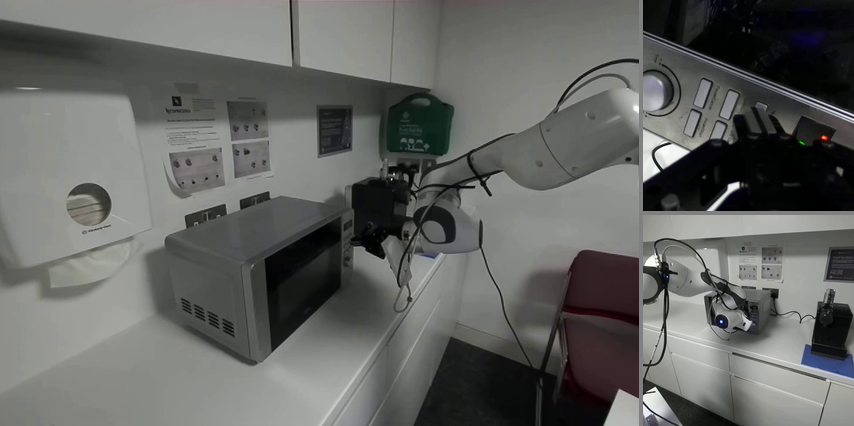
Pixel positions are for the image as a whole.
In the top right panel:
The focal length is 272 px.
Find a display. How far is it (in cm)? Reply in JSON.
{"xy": [812, 129], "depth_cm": 18.7}
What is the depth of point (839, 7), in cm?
16.3
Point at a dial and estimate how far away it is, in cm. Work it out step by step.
Position in the image: (651, 92)
Edge pixels: (643, 73), (661, 109)
Size in pixels = √((661 − 643)² + (109 − 73)²) = 40 px
Real size ≈ 3.1 cm
Distance from the camera = focal length × real size / size in pixels = 272 × 3.1 / 40 = 21.1 cm
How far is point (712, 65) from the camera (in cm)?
19.8
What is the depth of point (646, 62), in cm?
21.5
